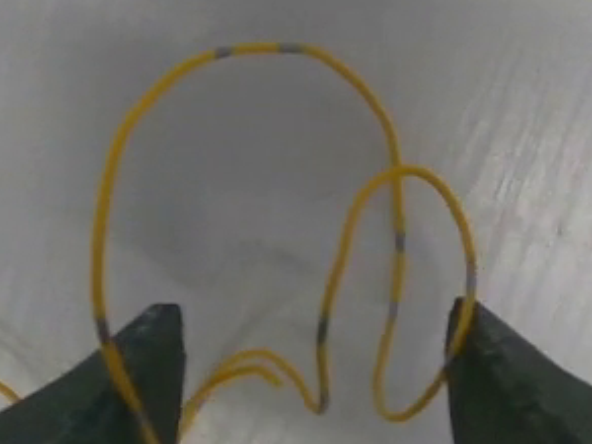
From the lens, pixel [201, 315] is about 16 centimetres away.
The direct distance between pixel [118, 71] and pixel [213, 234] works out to 3 centimetres.
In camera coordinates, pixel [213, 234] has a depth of 16 centimetres.
